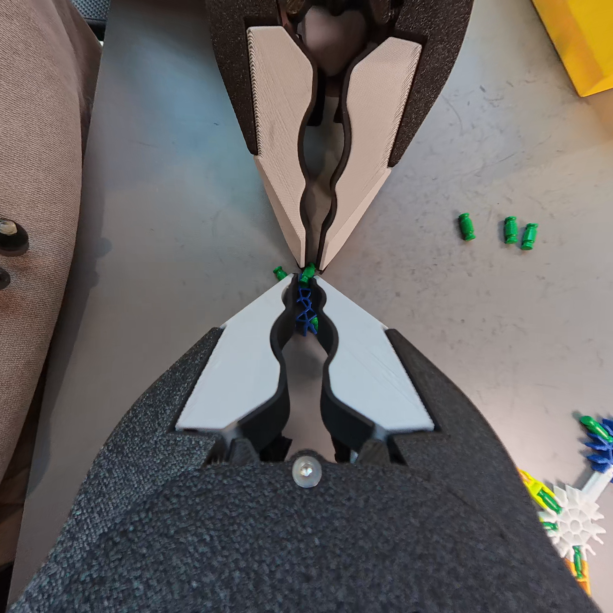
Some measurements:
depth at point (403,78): 99 mm
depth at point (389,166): 117 mm
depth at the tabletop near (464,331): 164 mm
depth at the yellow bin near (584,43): 169 mm
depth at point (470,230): 165 mm
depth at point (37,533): 137 mm
